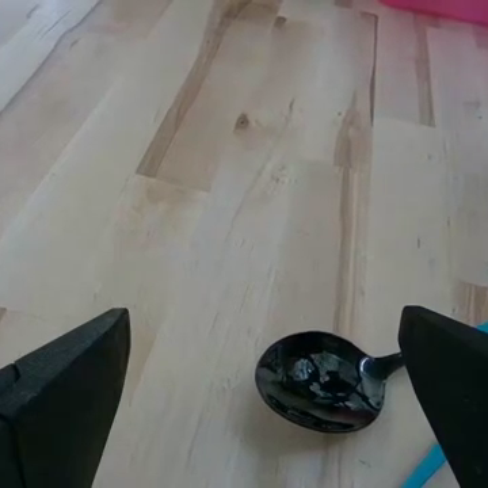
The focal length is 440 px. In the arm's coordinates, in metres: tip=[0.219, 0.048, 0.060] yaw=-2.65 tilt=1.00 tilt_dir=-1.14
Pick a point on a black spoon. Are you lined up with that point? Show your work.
Black spoon: pixel (317, 387)
Spot straight below the gripper: (235, 416)
Gap right in the image ≈ 0.026 m
Gap up in the image ≈ 0.003 m
Image right, in the arm's axes = (cos(yaw), sin(yaw)) = (cos(-2.65), sin(-2.65)) = (-0.882, -0.472)
Image up, in the arm's axes = (-sin(yaw), cos(yaw)) = (0.472, -0.882)
Move = gap right × image right + gap up × image up = 0.026 × (-0.882, -0.472) + 0.003 × (0.472, -0.882) = (-0.022, -0.015) m
Goal = tip + move = (0.219, 0.048) + (-0.022, -0.015) = (0.197, 0.033) m
Distance to move = √((-0.022)² + (-0.015)²) = 0.027 m
Lined up (within 0.02 m)? 0.027 ≥ 0.02, so no
